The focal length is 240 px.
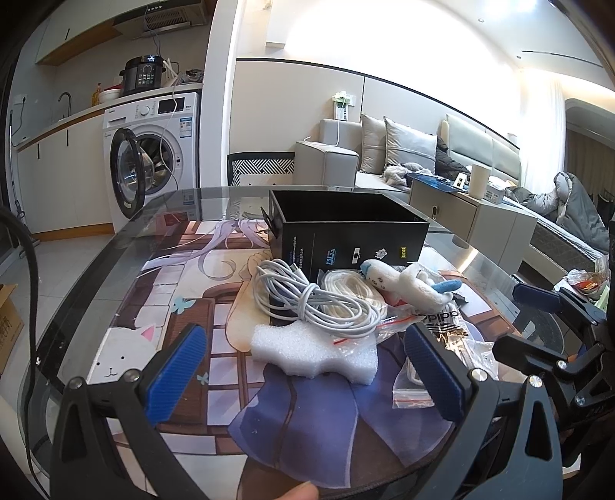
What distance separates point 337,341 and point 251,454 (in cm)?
9.9

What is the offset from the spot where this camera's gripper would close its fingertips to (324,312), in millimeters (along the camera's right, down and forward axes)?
(14, 9, 51)

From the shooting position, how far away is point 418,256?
27.6 centimetres

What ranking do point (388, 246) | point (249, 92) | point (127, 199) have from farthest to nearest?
point (249, 92), point (127, 199), point (388, 246)

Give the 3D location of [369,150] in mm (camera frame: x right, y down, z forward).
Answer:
(468, -774, 1570)

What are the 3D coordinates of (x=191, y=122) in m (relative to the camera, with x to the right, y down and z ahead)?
(-0.607, -0.706, 0.997)

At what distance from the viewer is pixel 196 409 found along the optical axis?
12.1 centimetres

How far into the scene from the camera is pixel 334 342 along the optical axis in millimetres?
159

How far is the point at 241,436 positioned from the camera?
11.0 centimetres

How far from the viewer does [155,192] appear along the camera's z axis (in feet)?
3.63

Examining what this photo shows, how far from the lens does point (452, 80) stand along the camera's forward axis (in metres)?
1.62

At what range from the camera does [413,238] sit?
260mm

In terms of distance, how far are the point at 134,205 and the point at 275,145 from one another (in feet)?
3.80

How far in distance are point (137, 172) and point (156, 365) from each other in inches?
41.96

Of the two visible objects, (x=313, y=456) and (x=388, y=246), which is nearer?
(x=313, y=456)

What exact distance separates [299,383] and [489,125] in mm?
3343

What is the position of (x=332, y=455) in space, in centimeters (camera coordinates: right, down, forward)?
(1.6, 12.1, 10.4)

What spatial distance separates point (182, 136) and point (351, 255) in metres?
1.23

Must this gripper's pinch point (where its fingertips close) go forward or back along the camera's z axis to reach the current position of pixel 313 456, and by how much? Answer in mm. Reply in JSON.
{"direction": "back", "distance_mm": 27}

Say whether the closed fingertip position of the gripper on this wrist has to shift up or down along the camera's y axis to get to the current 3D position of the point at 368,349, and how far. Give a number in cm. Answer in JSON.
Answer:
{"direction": "down", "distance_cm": 3.2}

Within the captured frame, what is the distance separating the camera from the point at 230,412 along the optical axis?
0.12 metres

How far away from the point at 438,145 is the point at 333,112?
1021 millimetres

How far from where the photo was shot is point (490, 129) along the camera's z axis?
192.7cm

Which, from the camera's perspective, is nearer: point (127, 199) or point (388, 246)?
point (388, 246)

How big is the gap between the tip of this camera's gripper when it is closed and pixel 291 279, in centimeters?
7.1

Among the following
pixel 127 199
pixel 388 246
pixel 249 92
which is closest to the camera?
pixel 388 246

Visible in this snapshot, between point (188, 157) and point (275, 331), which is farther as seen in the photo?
point (188, 157)
